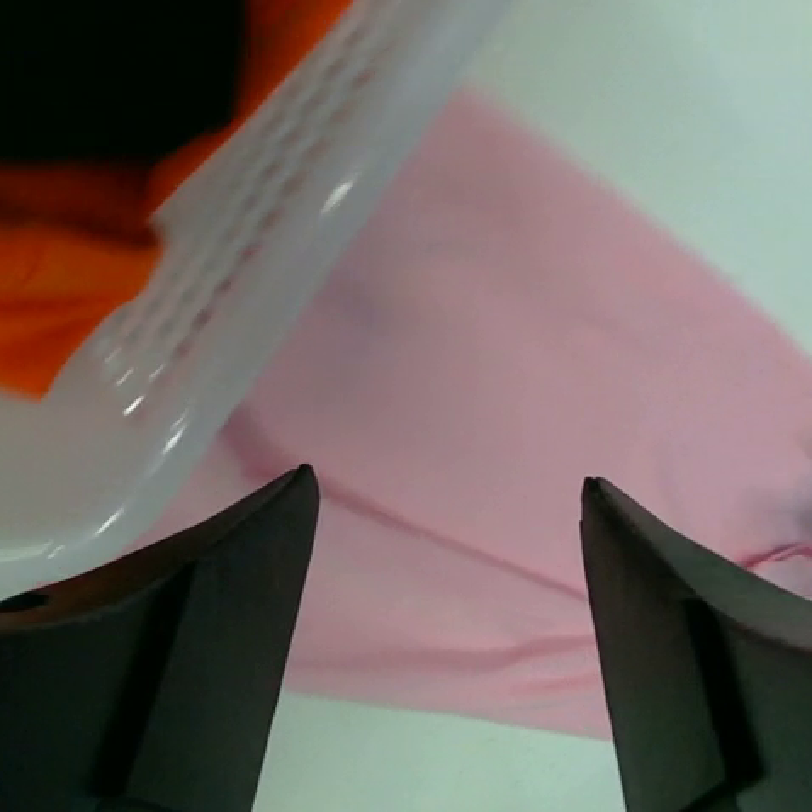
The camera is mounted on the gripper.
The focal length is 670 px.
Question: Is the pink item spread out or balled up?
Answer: It is mostly spread out, with a few creases.

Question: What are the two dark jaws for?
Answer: Gripping objects

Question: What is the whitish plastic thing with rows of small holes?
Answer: A basket or bin

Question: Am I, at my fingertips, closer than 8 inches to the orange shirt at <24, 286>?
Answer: yes

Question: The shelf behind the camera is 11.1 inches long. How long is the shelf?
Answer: The shelf is 11.1 inches long.

